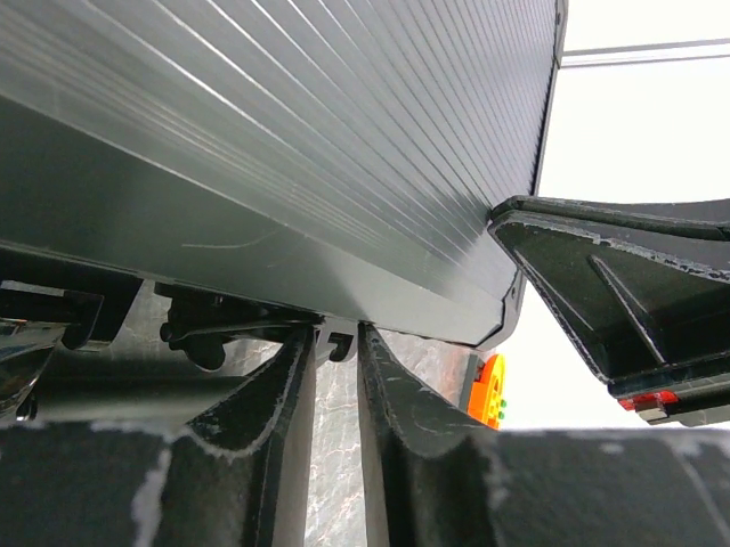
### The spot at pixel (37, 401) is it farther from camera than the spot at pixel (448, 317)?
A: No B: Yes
A

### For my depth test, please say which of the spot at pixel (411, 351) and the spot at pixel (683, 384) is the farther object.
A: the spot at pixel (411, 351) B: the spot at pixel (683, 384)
A

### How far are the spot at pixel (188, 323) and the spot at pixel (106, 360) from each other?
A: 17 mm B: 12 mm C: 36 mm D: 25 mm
C

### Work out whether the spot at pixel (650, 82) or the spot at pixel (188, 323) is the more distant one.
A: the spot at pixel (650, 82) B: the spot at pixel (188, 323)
A

